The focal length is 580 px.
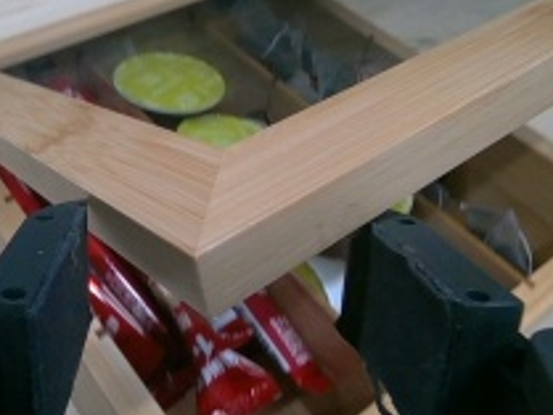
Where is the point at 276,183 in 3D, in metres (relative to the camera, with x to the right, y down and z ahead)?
(0.000, -0.004, 0.101)

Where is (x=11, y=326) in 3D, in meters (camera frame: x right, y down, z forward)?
(-0.032, 0.014, 0.065)

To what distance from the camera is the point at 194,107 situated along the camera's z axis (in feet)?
0.845

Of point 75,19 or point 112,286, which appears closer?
point 112,286

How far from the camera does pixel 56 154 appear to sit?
13.8 centimetres

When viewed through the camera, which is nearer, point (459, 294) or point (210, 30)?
point (459, 294)

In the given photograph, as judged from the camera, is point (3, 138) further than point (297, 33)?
No

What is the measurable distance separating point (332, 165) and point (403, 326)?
0.032m

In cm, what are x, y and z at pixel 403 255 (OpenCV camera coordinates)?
(1.8, 0.7, 8.6)

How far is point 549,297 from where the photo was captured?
226 mm

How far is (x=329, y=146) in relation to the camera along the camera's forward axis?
0.368 ft

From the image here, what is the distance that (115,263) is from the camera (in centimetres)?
20.6

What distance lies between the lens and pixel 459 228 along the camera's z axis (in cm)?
24.3

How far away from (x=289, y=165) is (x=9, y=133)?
95mm

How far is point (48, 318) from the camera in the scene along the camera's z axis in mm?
71

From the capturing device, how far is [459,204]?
309 millimetres

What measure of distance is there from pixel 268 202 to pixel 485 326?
0.038 m

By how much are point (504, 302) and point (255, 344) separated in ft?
0.479

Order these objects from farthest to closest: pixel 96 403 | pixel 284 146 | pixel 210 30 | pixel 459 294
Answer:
pixel 210 30 → pixel 96 403 → pixel 284 146 → pixel 459 294

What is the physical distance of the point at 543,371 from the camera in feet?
0.223

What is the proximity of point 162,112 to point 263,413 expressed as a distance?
0.138 m

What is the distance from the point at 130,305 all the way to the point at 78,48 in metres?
0.143

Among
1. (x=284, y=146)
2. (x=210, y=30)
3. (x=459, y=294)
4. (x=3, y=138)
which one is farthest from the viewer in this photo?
(x=210, y=30)
